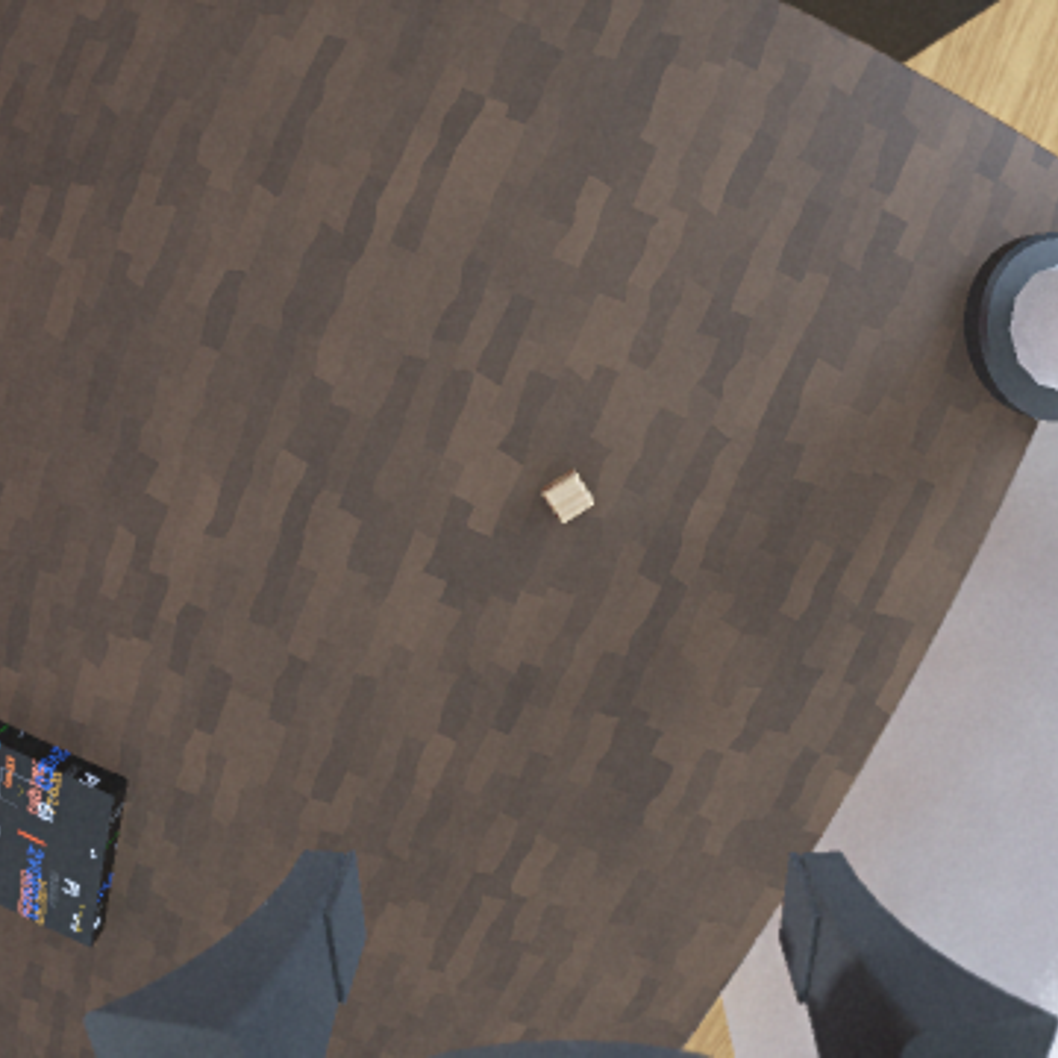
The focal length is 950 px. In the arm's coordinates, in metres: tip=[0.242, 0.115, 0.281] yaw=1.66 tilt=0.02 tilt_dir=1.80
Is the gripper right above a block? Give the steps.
Block: pixel (568, 495)
Spot straight below the gripper: (561, 496)
Error right in the picture: about 0.003 m
Error up in the picture: about 0.001 m
Picture right, in the arm's axes = (cos(yaw), sin(yaw)) = (cos(1.66), sin(1.66)) = (-0.089, 0.996)
Picture up, in the arm's axes = (-sin(yaw), cos(yaw)) = (-0.996, -0.089)
Move = error right * picture right + error up * picture up = 0.003 * (-0.089, 0.996) + 0.001 * (-0.996, -0.089) = (-0.001, 0.003) m
New position = tip + move = (0.242, 0.115) + (-0.001, 0.003) = (0.241, 0.118) m
Distance to move = sqrt((-0.001)^2 + 0.003^2) = 0.003 m
Lined up (within 0.02 m)? 0.003 < 0.02, so yes
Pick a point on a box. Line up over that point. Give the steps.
Box: pixel (24, 821)
Spot straight below the gripper: (561, 496)
Error right in the picture: about -0.296 m
Error up in the picture: about -0.176 m
Picture right, in the arm's axes = (cos(yaw), sin(yaw)) = (cos(1.66), sin(1.66)) = (-0.089, 0.996)
Picture up, in the arm's axes = (-sin(yaw), cos(yaw)) = (-0.996, -0.089)
Move = error right * picture right + error up * picture up = -0.296 * (-0.089, 0.996) + (-0.176) * (-0.996, -0.089) = (0.202, -0.279) m
New position = tip + move = (0.242, 0.115) + (0.202, -0.279) = (0.444, -0.164) m
Distance to move = sqrt(0.202^2 + (-0.279)^2) = 0.344 m
Lined up to begin with (within 0.02 m)? 0.344 >= 0.02, so no
